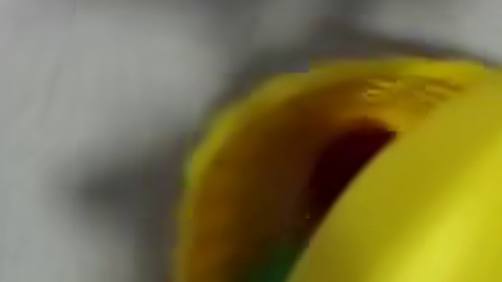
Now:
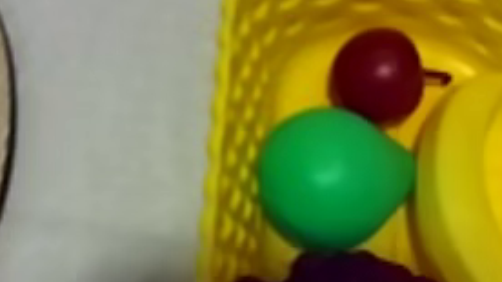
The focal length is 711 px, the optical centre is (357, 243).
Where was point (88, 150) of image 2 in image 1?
[47, 237]
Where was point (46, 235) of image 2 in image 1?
out of view
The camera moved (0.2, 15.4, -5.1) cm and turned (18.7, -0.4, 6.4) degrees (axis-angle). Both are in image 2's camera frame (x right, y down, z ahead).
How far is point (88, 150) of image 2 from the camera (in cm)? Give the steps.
Same point in image 1: (47, 237)
Lens distortion: too large to triangulate
Depth by eye ≈ 33.2 cm
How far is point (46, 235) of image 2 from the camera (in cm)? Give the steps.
Same point in image 1: out of view, so can't triangulate
Depth by eye ≈ 32.1 cm
